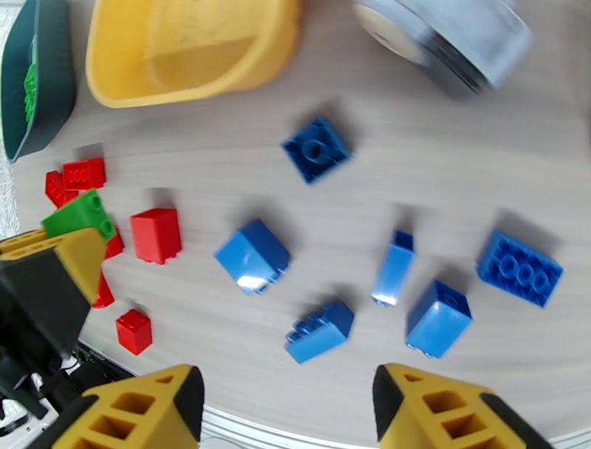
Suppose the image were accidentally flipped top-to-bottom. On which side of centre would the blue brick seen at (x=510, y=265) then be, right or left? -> right
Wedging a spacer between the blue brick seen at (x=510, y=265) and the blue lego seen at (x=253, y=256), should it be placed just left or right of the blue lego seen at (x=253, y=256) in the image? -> right
